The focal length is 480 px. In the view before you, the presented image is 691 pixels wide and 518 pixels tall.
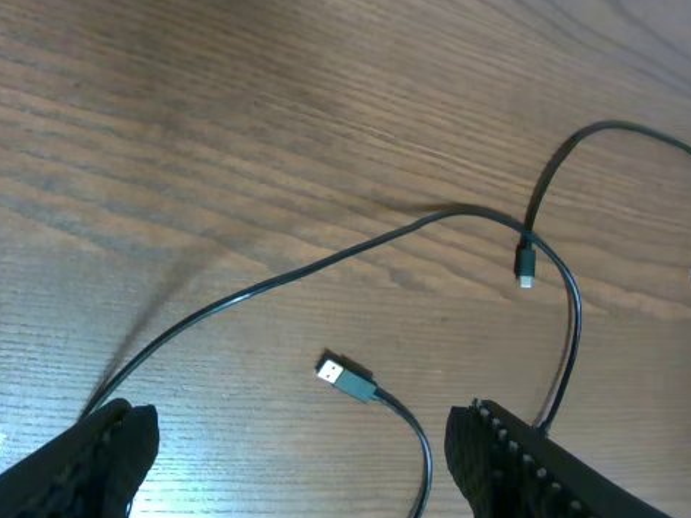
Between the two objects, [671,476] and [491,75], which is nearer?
[491,75]

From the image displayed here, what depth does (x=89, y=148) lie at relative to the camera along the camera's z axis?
226mm

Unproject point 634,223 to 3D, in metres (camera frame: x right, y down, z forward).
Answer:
(0.237, -0.029, 0.411)

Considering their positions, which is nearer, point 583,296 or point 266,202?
point 266,202

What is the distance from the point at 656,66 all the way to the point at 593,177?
4.60 inches

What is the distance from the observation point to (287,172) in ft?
0.896

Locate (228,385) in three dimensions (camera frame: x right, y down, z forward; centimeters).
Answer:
(-6.7, 7.2, 26.5)

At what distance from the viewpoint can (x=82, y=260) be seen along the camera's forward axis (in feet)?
0.745

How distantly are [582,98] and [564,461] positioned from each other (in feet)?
1.220

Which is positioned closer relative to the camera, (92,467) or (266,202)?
(92,467)

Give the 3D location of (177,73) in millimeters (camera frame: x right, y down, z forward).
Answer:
(-89, -98, 243)

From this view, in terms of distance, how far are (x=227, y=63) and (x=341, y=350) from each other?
18.0 centimetres

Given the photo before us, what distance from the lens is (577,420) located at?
0.394 metres

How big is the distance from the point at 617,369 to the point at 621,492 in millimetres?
401

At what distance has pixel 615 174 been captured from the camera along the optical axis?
0.397 metres

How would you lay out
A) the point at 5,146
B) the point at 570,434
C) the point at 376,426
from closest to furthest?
the point at 5,146
the point at 376,426
the point at 570,434

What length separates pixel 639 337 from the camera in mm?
422

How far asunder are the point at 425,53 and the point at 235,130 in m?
0.138

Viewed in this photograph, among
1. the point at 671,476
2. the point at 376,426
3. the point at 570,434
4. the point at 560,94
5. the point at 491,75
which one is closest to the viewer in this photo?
the point at 376,426

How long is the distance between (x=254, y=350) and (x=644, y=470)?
38.0 cm

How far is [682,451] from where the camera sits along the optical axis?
45.9 cm

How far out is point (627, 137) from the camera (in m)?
0.401

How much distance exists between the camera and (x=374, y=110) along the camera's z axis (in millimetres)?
297
